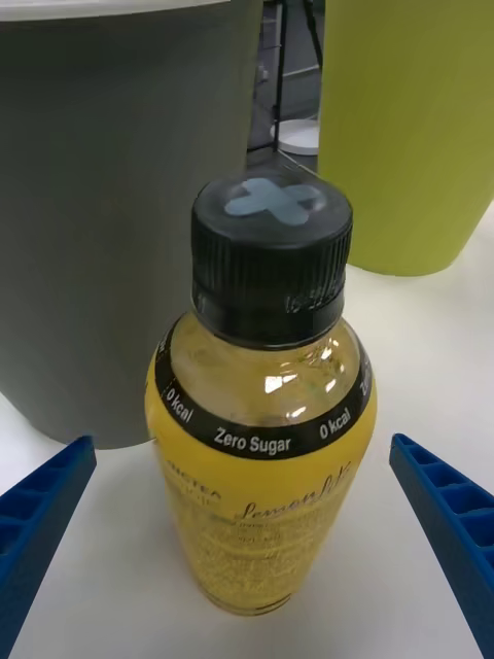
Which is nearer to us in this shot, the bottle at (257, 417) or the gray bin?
the bottle
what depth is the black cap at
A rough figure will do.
~65 mm
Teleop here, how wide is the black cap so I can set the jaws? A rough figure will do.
~28 mm
